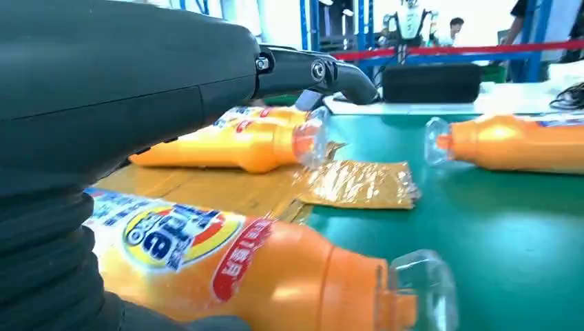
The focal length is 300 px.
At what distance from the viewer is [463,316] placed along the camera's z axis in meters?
0.191

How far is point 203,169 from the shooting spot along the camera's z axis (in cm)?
46.2

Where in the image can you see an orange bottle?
[242,269]

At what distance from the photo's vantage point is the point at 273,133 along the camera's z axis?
1.327 ft

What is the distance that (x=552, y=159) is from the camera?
32.6cm

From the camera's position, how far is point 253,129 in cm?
40.7

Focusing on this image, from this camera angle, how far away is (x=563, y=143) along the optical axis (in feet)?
1.044
